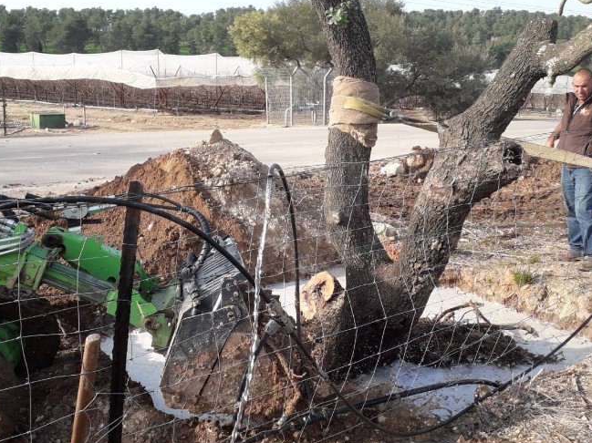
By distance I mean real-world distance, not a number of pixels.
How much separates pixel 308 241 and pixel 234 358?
350cm

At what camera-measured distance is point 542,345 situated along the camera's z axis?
524 centimetres

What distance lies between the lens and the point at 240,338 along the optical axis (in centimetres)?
342

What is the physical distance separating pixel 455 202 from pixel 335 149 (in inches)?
31.7

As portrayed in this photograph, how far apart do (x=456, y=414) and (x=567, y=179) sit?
3.28 m

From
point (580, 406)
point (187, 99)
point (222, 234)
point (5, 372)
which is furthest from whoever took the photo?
point (187, 99)

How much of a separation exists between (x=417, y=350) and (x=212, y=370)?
186cm

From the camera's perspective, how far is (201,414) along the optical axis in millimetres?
3538

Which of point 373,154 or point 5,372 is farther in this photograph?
point 373,154

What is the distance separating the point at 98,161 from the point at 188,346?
10.5m

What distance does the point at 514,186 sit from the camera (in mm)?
10937

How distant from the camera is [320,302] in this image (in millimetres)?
4211

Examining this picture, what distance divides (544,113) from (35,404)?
40.3 metres

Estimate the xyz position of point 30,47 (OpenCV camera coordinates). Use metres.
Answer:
(-24.65, -16.13, 60.60)

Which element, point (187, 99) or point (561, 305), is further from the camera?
point (187, 99)

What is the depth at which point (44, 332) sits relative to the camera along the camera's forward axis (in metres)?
4.37

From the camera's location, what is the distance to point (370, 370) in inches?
177

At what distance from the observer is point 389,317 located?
4339 mm

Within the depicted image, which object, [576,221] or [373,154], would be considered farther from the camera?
[373,154]

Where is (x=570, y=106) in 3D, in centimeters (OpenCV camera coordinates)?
(256, -108, 631)

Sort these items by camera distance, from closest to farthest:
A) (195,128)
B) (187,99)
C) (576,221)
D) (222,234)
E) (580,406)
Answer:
(580,406) → (222,234) → (576,221) → (195,128) → (187,99)

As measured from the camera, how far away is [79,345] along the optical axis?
4.26 m

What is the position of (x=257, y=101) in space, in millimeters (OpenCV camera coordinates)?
(-1970, -6161, 34059)
